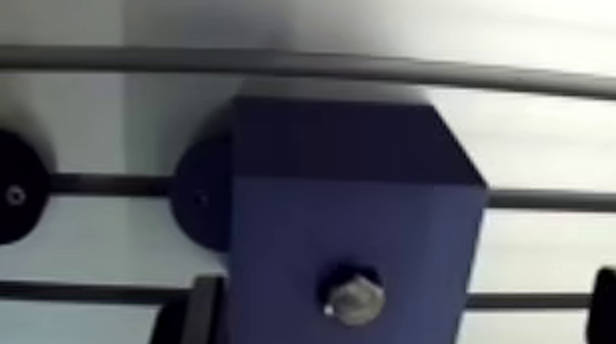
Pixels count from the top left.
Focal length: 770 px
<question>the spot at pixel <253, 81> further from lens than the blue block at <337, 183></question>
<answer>Yes.</answer>
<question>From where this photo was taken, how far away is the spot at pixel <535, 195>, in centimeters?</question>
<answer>31.1 centimeters.</answer>
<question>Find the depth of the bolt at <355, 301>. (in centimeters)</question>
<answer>22.9 centimeters.</answer>
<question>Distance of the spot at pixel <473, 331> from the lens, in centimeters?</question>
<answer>33.0 centimeters.</answer>
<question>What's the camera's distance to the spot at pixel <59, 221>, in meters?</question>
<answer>0.291 meters.</answer>
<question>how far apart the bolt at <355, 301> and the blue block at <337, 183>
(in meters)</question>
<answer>0.038 meters.</answer>
